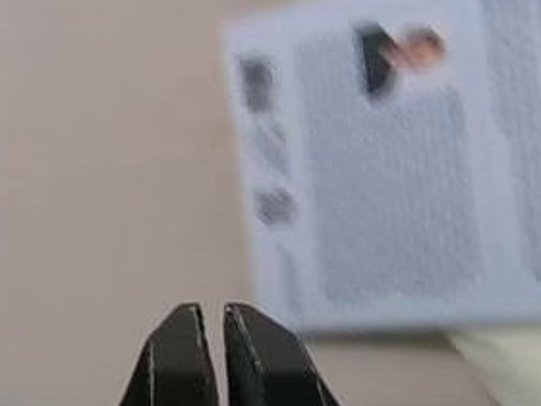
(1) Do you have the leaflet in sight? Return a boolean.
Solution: True
